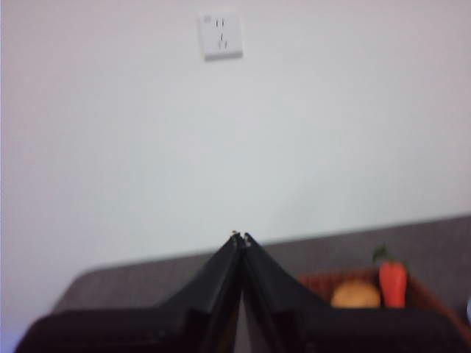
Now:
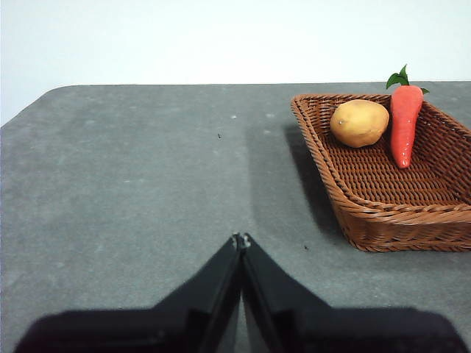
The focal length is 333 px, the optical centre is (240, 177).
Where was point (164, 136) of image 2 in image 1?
hidden
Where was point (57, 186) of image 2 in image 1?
out of view
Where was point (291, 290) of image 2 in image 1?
on the gripper
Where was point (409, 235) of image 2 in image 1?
out of view
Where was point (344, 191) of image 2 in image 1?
out of view
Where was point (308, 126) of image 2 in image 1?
hidden
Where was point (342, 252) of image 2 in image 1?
out of view
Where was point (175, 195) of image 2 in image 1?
out of view
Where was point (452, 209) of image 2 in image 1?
out of view
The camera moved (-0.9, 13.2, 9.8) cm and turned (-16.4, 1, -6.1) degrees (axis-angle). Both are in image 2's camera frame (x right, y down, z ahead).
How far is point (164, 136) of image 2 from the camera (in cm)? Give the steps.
Same point in image 1: hidden, so can't triangulate
Depth ≈ 49.5 cm
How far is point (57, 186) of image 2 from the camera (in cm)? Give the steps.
Same point in image 1: out of view, so can't triangulate
Depth ≈ 37.7 cm
